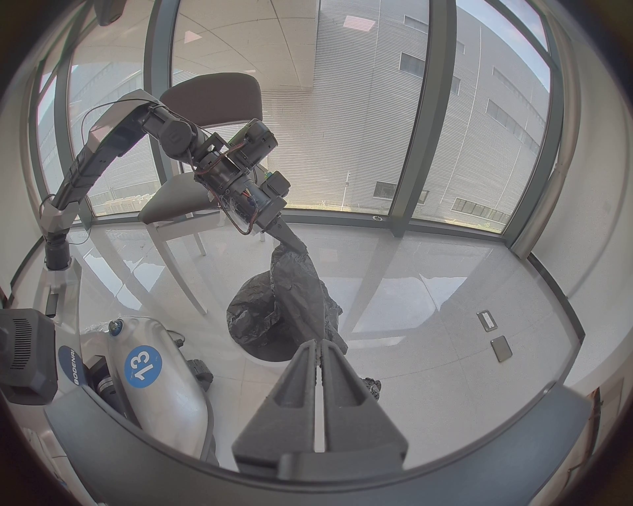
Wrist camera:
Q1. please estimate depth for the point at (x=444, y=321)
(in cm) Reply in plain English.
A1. That's 62.0 centimetres.

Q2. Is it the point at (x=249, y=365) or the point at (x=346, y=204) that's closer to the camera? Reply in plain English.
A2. The point at (x=249, y=365) is nearer the lens.

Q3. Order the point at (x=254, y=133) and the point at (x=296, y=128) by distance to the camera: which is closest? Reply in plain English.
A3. The point at (x=254, y=133), it seems.

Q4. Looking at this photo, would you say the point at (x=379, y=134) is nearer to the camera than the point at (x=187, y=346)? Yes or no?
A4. No.

